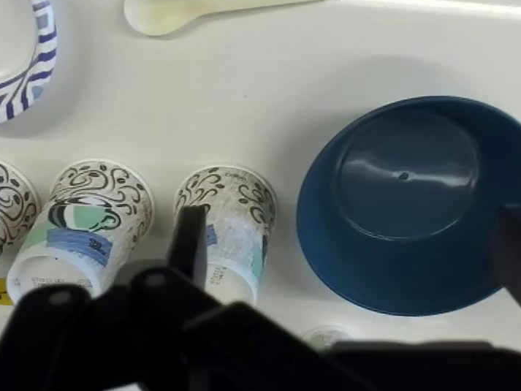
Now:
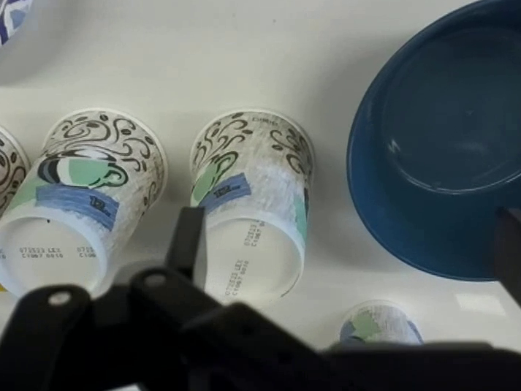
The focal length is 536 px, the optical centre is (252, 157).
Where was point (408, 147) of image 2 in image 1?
[355, 199]
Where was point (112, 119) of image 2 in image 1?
[110, 169]
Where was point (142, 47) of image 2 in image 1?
[137, 112]
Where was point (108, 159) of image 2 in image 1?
[105, 206]
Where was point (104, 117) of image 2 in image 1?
[103, 167]
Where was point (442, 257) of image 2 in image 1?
[375, 294]
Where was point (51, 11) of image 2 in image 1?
[63, 81]
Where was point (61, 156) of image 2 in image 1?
[67, 203]
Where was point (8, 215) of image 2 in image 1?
[24, 253]
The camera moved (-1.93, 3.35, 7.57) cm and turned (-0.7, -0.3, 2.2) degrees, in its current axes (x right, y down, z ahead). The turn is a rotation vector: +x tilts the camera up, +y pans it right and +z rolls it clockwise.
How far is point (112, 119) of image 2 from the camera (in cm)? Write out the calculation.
In image 1: (110, 169)
Lens distortion: small
Without the rotation = (110, 169) rotated by (0.7, 0.3, -2.2) degrees = (113, 168)
Parallax in y = 168 - 119 = 49 px
Pixels from centre = 168 - 157 = 11 px
Depth = (focal length × move down - pixels from centre × move ahead) / parallax = (536 × 3.35 - 11 × 7.57) / 49 = (1795.6 - 83.27) / 49 = 1712.33 / 49 = 34.9 cm
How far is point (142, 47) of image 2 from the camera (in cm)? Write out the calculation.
In image 1: (137, 112)
Lens distortion: small
Without the rotation = (137, 112) rotated by (0.7, 0.3, -2.2) degrees = (138, 110)
Parallax in y = 110 - 47 = 63 px
Pixels from centre = 110 - 157 = -47 px
Depth = (focal length × move down - pixels from centre × move ahead) / parallax = (536 × 3.35 - (-47) × 7.57) / 63 = (1795.6 - (-355.79)) / 63 = 2151.39 / 63 = 34.1 cm
